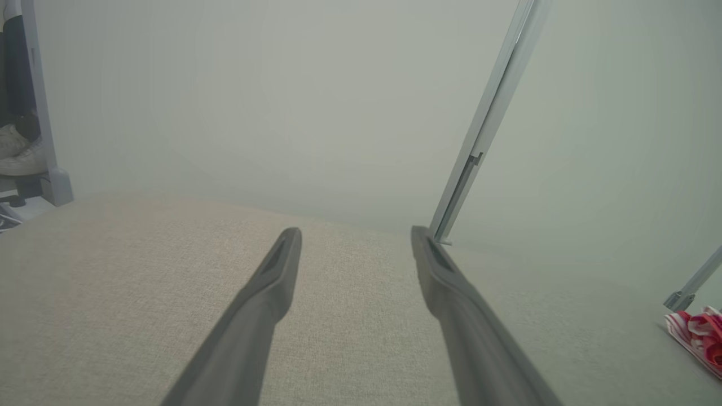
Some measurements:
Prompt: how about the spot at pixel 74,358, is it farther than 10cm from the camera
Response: Yes.

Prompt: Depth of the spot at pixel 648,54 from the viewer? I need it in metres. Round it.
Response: 0.61m.

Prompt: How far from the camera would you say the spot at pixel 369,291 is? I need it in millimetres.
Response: 310mm.

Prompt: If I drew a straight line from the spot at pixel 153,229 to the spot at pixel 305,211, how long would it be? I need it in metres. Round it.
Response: 0.41m.

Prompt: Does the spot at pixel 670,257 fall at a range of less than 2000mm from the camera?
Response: Yes.

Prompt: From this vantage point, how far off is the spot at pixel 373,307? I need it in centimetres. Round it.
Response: 29cm.

